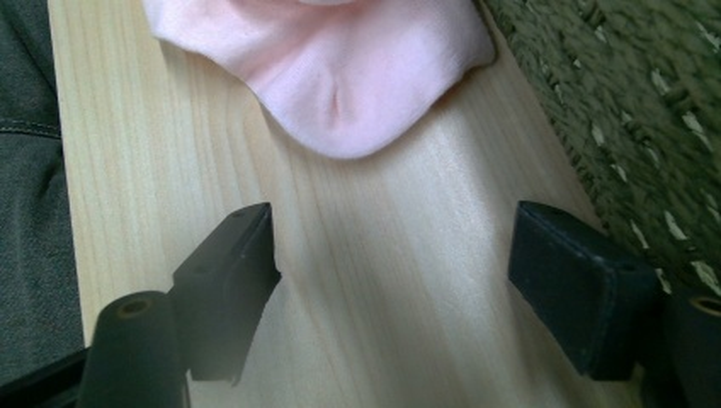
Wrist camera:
Farther one, point (597, 101) or the pink cloth at (340, 77)? Tell me briefly.
That would be the pink cloth at (340, 77).

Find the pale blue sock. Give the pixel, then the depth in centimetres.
This image doesn't seem to have a pale blue sock in it.

